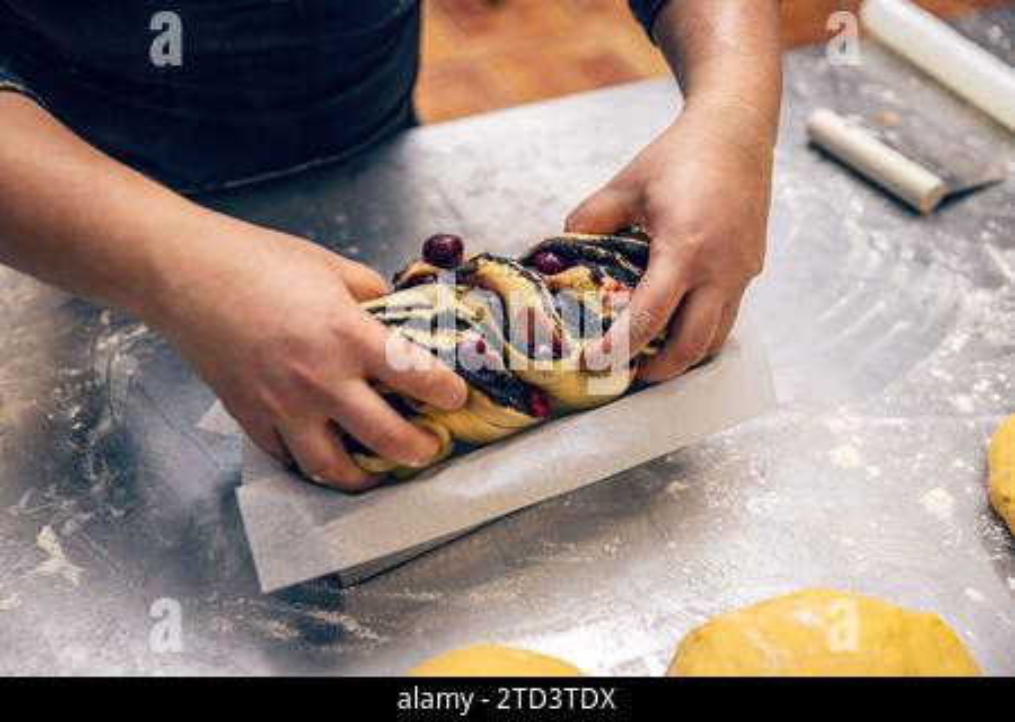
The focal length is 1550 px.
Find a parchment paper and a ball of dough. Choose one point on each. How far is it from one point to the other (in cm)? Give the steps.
Parchment paper: at (490, 474), depth: about 85.6 cm
Ball of dough: at (824, 641), depth: about 79.1 cm
Gap across the image: about 18.9 cm
Depth gap = 85.6 - 79.1 = 6.5 cm
Distance = sqrt(gap across the image^2 + depth gap^2) = sqrt(18.9^2 + 6.5^2) = 20.0 cm
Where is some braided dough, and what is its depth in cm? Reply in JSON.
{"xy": [513, 335], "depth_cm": 84.5}
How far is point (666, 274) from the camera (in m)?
0.852
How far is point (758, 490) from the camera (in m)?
0.913
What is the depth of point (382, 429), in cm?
78.7
